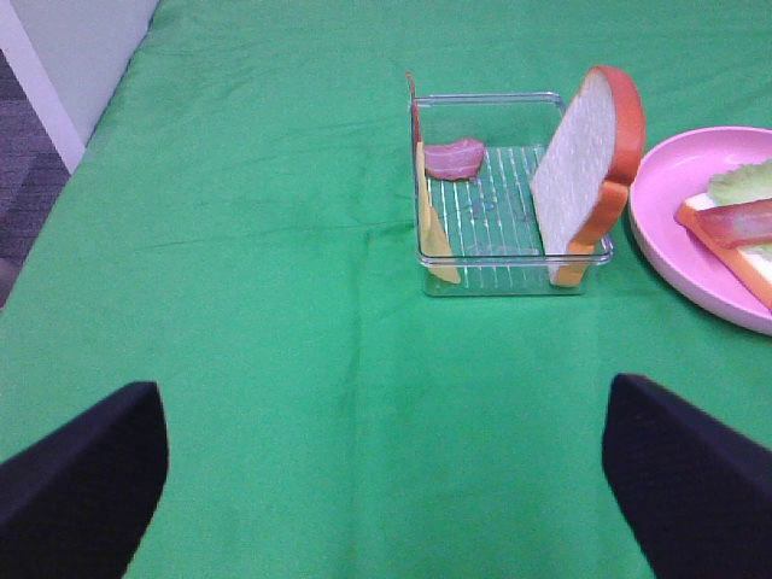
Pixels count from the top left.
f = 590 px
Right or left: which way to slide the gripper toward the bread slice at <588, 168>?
Right.
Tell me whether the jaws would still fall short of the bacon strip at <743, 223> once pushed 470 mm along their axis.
No.
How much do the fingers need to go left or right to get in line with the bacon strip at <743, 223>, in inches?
Right by 10.5 in.
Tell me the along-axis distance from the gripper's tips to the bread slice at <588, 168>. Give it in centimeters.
29.0 cm.
